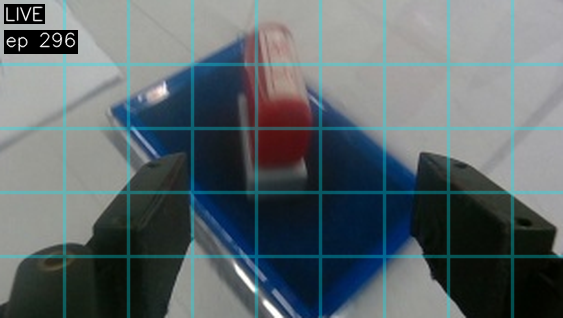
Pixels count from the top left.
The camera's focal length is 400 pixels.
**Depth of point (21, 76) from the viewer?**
Approx. 20.7 cm.

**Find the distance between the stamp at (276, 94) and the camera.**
Approx. 12.9 cm.

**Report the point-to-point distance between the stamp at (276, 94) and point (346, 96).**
Approx. 10.0 cm.

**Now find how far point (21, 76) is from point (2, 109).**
Approx. 2.3 cm.

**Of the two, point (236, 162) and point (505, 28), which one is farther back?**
Point (505, 28).

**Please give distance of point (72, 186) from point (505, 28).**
Approx. 27.6 cm.

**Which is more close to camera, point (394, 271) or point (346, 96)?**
Point (394, 271).

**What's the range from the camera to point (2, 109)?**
Approx. 19.4 cm.

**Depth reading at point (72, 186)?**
Approx. 17.7 cm.

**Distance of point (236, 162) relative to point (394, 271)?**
Approx. 8.1 cm.

